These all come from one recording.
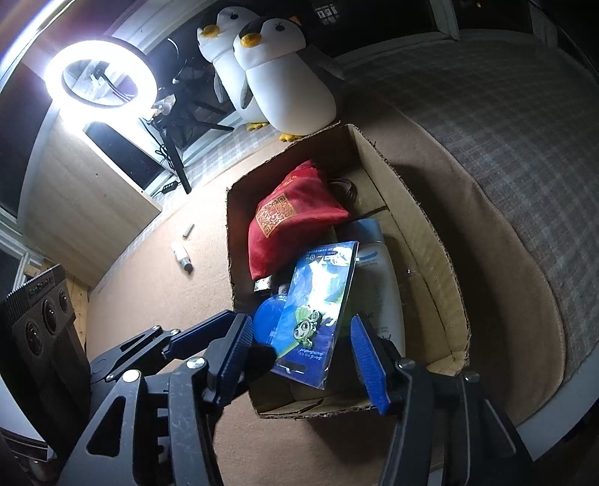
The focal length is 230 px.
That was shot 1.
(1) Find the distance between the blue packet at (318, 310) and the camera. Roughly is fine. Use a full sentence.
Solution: Looking through the camera, the blue packet at (318, 310) is about 16 cm away.
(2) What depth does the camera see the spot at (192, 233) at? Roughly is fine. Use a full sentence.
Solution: From the look of it, the spot at (192, 233) is 39 cm from the camera.
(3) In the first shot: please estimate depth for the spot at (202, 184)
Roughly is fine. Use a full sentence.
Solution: The spot at (202, 184) has a depth from the camera of 45 cm.
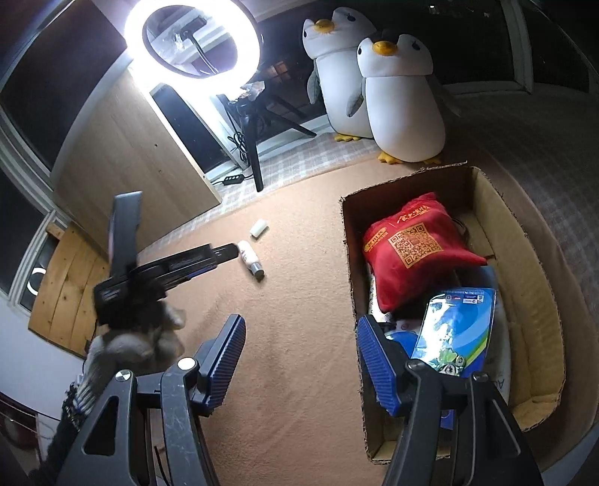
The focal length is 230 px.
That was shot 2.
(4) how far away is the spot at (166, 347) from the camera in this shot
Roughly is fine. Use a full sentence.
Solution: The distance between the lens and the spot at (166, 347) is 18 cm.
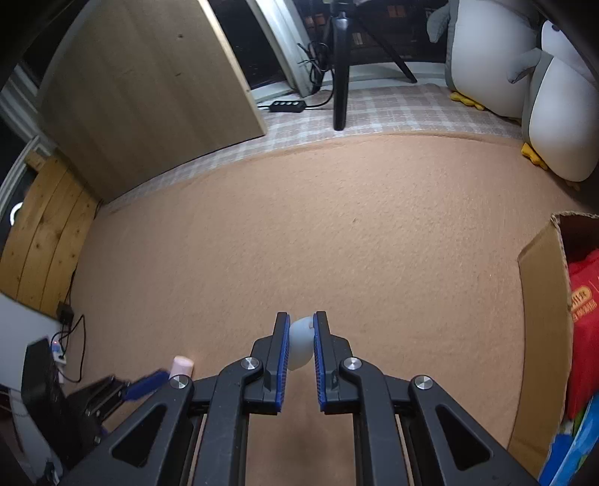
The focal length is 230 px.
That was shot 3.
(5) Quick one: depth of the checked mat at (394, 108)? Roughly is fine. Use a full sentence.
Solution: From the look of it, the checked mat at (394, 108) is 25 cm from the camera.
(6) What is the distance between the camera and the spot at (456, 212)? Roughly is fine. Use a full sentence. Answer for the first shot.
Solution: The spot at (456, 212) appears at a camera distance of 20 cm.
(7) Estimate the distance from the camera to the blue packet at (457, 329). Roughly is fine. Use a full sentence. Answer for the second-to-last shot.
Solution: The camera sees the blue packet at (457, 329) at a depth of 14 cm.
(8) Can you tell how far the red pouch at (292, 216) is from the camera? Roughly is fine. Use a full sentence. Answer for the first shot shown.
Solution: In camera coordinates, the red pouch at (292, 216) has a depth of 20 cm.
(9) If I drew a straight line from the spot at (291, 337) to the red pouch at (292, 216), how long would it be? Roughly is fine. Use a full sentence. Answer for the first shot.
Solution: In the real scene, the spot at (291, 337) and the red pouch at (292, 216) are separated by 10 cm, point to point.
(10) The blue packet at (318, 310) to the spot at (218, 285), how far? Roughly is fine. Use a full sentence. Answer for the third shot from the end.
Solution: The real-world distance between the blue packet at (318, 310) and the spot at (218, 285) is approximately 20 cm.
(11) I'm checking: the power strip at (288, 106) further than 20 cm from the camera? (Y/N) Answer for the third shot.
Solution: Y.
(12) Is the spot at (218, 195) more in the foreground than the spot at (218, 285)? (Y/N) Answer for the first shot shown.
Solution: N.
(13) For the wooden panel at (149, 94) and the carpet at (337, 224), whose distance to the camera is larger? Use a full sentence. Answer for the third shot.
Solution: From the camera's viewpoint, the farther of the wooden panel at (149, 94) and the carpet at (337, 224) is the wooden panel.
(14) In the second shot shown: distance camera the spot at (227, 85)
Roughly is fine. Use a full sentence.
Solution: Looking through the camera, the spot at (227, 85) is about 31 cm away.
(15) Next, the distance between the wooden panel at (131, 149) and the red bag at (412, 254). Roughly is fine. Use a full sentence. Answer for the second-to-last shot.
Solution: The estimated distance from the red bag at (412, 254) to the wooden panel at (131, 149) is 60 cm.
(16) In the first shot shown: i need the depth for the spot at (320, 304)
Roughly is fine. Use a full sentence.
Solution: The image puts the spot at (320, 304) at a depth of 16 cm.
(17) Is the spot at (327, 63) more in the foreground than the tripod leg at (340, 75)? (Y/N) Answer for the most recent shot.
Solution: N.
